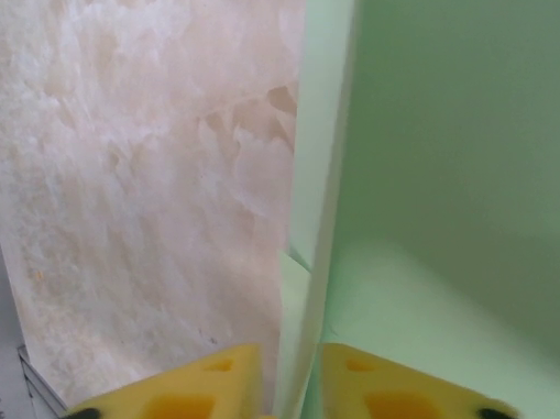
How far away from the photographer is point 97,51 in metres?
0.21

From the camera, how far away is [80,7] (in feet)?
0.71

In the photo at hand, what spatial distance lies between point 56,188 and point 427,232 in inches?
11.02

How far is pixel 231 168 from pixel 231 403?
0.343ft

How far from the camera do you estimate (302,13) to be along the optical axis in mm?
121

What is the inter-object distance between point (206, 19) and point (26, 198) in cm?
29.6

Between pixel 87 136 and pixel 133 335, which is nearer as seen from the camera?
pixel 87 136

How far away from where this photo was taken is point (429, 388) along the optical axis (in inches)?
2.73

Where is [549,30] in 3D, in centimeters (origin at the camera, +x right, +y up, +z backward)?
(5.2, 3.4, -8.0)

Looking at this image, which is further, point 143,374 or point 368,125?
point 143,374

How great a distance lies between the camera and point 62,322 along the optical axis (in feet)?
1.26

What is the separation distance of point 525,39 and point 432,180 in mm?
36

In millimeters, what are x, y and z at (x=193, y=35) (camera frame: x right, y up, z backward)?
(-32, 64, -158)

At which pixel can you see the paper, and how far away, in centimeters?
(486, 175), 9.5 centimeters

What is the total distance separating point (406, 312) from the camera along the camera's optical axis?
119 millimetres

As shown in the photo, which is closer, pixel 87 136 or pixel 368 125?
pixel 368 125

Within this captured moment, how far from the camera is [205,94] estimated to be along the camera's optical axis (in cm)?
16.1

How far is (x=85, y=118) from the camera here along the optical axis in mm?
244
